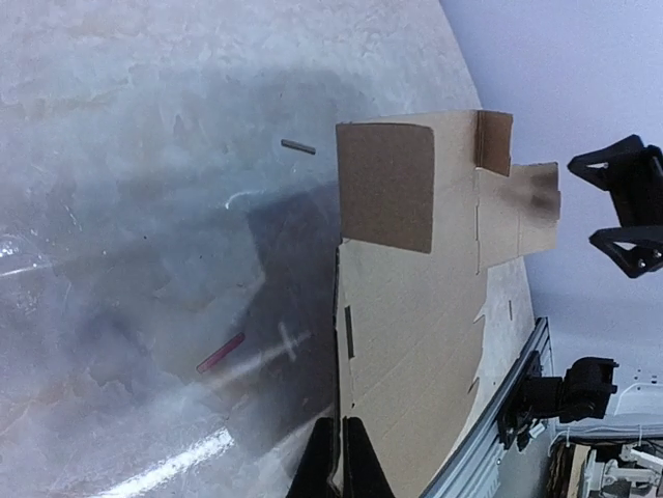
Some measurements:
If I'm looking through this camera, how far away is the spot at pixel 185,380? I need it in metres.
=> About 0.177 metres.
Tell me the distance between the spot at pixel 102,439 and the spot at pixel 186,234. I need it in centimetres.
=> Estimated: 11.9 centimetres.
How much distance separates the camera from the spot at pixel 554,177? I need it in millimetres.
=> The camera is 254 millimetres from the spot at pixel 554,177.
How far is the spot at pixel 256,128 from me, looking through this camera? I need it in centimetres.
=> About 23.5 centimetres from the camera.
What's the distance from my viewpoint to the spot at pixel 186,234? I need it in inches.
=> It's roughly 7.5 inches from the lens.
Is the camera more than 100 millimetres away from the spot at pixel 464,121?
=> yes
